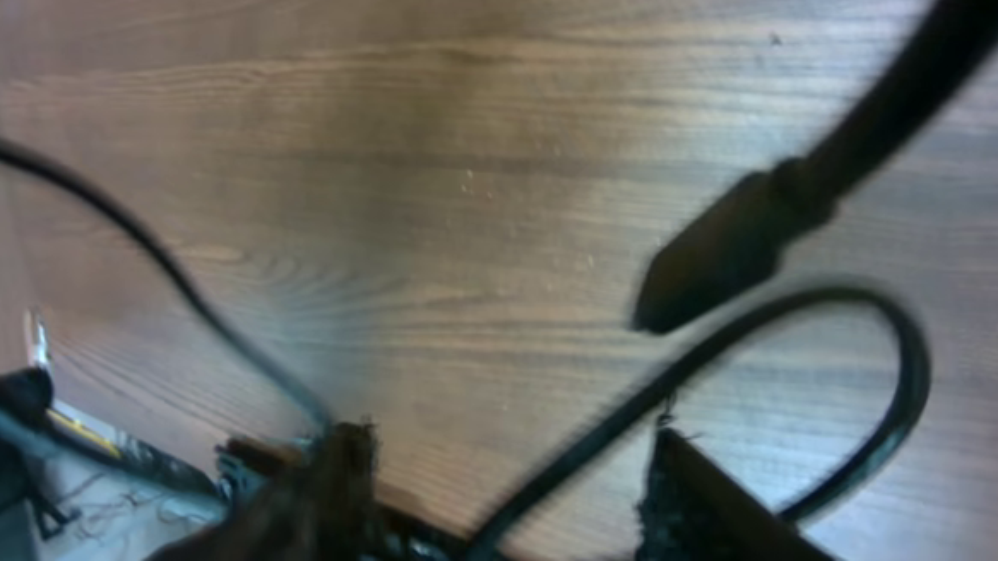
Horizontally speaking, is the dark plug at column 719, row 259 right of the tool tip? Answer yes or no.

yes

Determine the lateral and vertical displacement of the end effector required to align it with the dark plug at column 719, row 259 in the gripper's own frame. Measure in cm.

right 10.7 centimeters, down 5.6 centimeters

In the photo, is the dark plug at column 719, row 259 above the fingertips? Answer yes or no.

yes

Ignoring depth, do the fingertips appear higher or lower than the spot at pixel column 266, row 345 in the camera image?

lower

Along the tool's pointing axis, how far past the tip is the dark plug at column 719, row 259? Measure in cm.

about 19.7 centimeters

